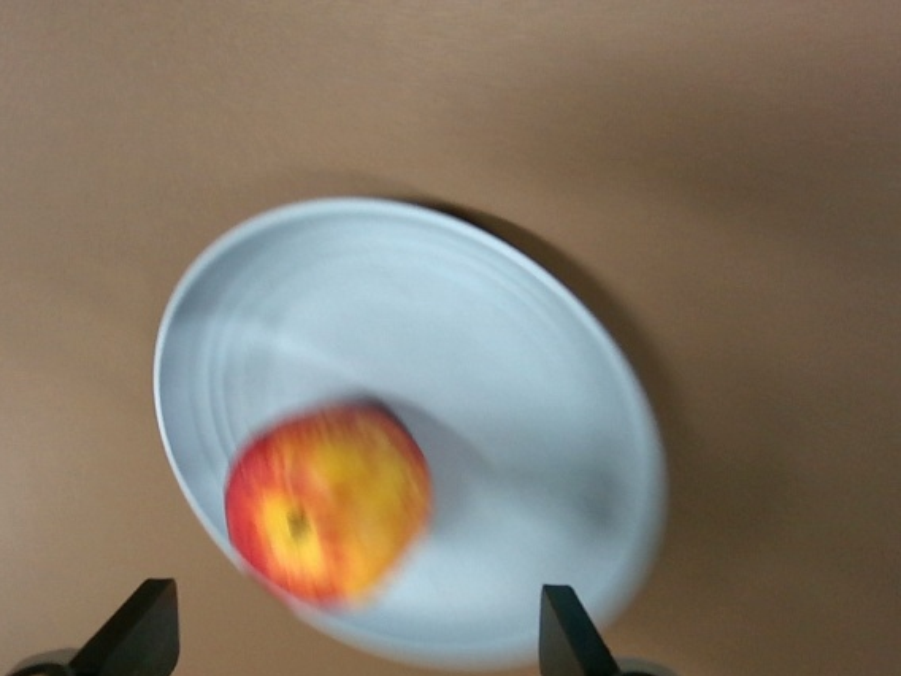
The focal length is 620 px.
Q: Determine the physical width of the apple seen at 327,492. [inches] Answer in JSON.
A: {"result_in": 3.0}
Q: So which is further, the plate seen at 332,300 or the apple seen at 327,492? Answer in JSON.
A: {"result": "plate"}
